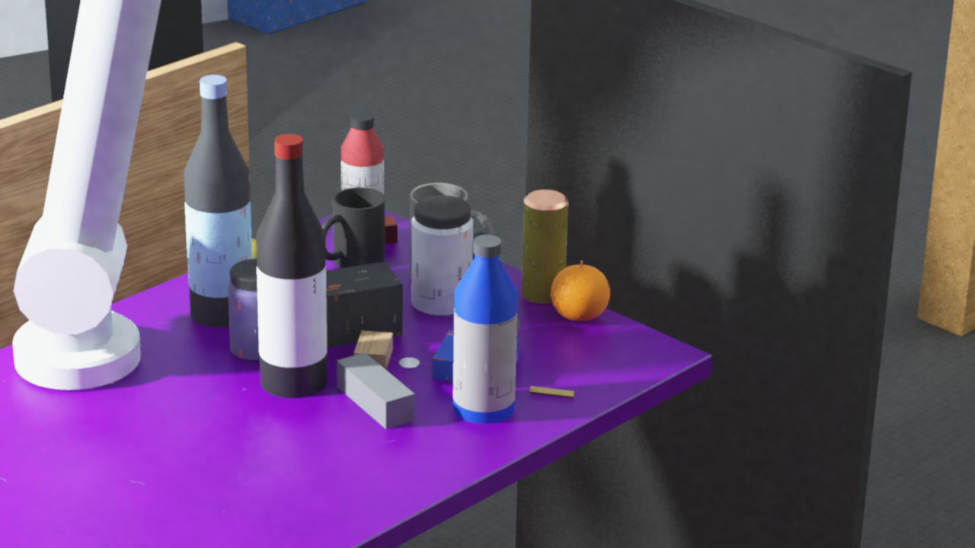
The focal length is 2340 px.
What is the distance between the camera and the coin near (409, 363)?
About 8.9 ft.

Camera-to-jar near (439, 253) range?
9.1 ft from the camera.

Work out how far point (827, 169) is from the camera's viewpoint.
About 9.7 ft.

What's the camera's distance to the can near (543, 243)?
The depth is 9.2 ft.

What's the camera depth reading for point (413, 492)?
Close to 8.1 ft.

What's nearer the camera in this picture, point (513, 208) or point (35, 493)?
Should be point (35, 493).

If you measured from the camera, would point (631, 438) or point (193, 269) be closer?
Pretty sure it's point (193, 269).

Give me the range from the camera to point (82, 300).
I'd say 8.5 ft.

